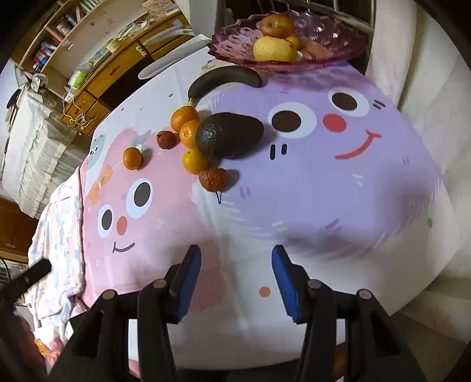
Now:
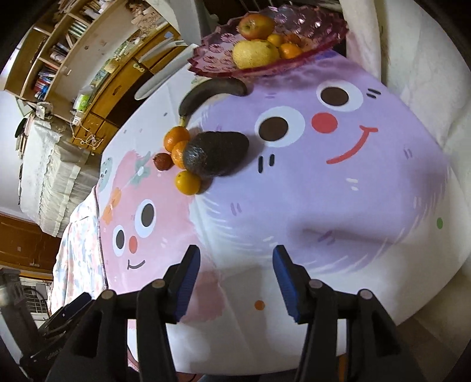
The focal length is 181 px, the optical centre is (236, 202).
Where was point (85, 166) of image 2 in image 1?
[70, 146]
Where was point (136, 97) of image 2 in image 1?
[139, 77]
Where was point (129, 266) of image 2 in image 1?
[114, 249]
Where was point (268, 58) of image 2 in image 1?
[289, 56]
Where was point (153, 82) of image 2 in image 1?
[158, 65]
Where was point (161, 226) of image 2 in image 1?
[158, 206]
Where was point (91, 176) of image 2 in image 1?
[75, 156]
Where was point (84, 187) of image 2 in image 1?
[67, 168]
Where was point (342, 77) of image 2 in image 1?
[353, 86]
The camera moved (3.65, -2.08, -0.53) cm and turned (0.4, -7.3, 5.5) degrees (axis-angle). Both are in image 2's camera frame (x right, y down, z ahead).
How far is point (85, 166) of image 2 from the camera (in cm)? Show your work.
Match in image 1: (70, 146)
Lens distortion: too large to triangulate
Depth ~ 112.5 cm
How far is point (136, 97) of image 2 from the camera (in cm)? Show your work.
Match in image 1: (139, 77)
Lens distortion: too large to triangulate
Depth ~ 41.3 cm
